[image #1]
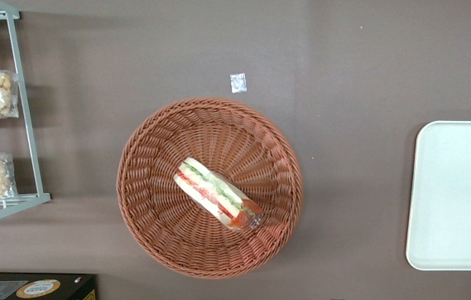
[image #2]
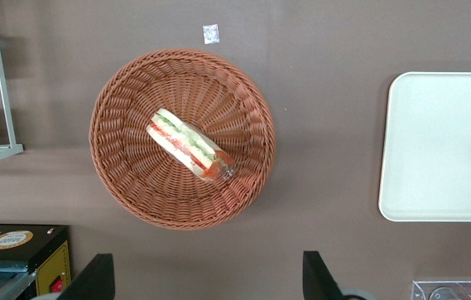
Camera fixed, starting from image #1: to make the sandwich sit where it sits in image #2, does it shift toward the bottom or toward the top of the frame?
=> toward the top
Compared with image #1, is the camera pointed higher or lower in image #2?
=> lower
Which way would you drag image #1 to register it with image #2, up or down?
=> up
